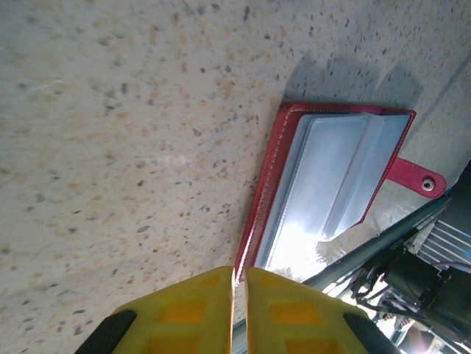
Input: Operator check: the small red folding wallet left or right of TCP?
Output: Right
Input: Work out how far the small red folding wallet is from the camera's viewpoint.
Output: 23.3 cm
